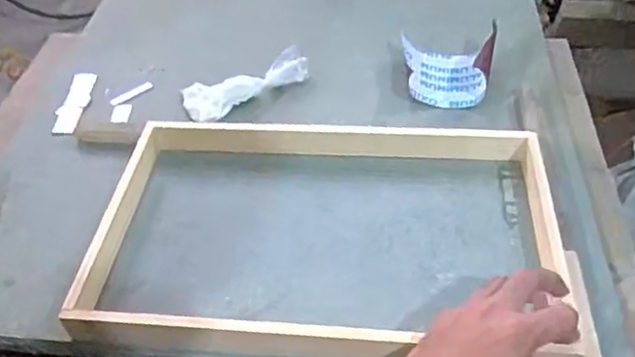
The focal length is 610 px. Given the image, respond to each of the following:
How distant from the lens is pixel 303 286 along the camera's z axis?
1.689ft

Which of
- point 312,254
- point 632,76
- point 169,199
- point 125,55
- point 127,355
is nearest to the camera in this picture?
point 127,355

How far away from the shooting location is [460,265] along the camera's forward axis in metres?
0.522

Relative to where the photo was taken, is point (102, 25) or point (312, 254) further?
point (102, 25)

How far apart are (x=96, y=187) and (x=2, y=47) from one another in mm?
1286

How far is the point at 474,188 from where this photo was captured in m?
0.590

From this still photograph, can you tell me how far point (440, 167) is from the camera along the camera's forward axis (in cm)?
61.5

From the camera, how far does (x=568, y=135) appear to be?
63.6cm

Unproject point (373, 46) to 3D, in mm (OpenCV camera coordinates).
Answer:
(70, -165, 785)

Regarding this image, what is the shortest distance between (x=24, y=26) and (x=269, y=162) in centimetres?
137.1

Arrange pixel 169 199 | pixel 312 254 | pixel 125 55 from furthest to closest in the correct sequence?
pixel 125 55 → pixel 169 199 → pixel 312 254

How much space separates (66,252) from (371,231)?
0.914 feet

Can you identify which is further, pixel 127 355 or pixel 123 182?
pixel 123 182

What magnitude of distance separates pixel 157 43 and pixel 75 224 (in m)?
0.312

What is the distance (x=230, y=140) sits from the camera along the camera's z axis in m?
0.645

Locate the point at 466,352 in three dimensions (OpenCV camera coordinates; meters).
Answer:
(0.092, 0.108, 0.379)

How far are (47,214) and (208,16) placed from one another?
373 millimetres

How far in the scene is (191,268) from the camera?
1.746 feet

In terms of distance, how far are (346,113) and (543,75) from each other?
0.228 meters

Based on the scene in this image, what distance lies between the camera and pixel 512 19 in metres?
0.801

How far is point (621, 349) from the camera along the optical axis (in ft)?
1.493

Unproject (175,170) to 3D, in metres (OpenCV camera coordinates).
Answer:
(-0.144, -0.008, 0.619)

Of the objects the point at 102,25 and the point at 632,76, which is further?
the point at 632,76
